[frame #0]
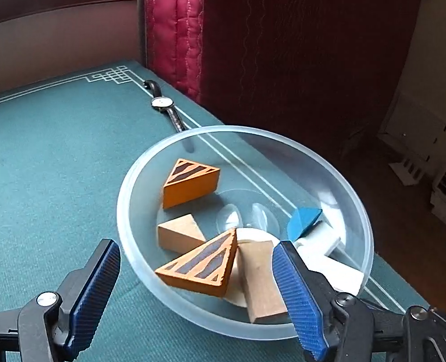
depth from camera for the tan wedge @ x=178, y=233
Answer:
7.8 in
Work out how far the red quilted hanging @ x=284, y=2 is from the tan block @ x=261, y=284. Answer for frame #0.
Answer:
16.0 in
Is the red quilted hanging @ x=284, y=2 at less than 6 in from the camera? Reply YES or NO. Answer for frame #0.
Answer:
NO
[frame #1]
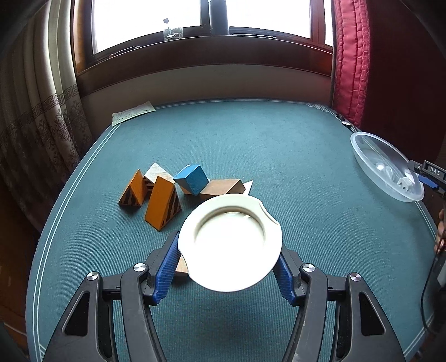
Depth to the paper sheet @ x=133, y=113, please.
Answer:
18.3 in
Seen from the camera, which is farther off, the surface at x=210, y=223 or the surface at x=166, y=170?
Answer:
the surface at x=166, y=170
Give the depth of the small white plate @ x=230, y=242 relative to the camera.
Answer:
4.1 in
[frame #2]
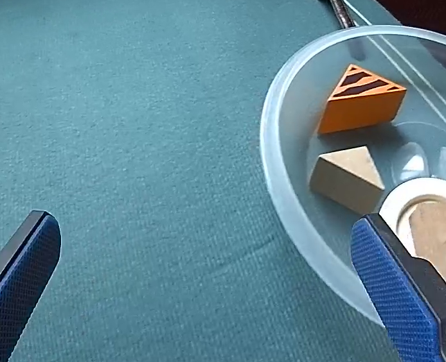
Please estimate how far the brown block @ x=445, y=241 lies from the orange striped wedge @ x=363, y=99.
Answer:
3.9 in
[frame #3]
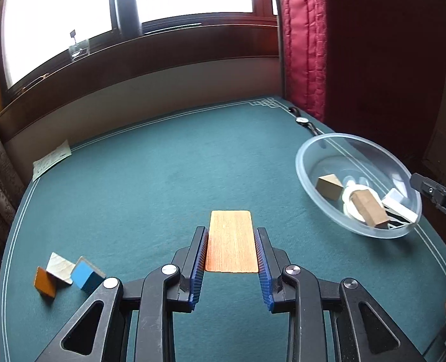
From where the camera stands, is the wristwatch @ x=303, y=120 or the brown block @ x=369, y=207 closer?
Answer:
the brown block
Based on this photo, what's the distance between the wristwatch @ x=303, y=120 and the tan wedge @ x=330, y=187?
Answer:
9.3 in
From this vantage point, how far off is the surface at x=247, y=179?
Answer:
11.6 in
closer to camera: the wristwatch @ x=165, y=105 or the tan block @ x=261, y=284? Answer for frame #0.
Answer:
the tan block
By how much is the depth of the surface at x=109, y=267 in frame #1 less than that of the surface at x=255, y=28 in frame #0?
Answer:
8.6 in
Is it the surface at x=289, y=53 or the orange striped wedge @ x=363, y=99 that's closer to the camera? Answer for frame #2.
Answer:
the orange striped wedge @ x=363, y=99
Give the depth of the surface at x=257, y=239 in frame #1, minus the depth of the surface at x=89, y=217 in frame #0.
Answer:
-4.8 in
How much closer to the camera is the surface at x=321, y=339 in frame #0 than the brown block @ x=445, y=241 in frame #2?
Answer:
3.8 in
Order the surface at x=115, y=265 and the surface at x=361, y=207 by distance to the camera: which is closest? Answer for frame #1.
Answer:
the surface at x=115, y=265
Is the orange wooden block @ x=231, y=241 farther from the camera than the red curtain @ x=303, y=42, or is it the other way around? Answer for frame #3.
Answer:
the red curtain
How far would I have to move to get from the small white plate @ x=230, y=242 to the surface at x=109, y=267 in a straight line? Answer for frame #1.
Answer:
6.0 in
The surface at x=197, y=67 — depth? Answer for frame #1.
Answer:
19.0 in
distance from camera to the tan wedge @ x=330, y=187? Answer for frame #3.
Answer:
9.5 in
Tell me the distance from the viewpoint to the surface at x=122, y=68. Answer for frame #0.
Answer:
18.0 in
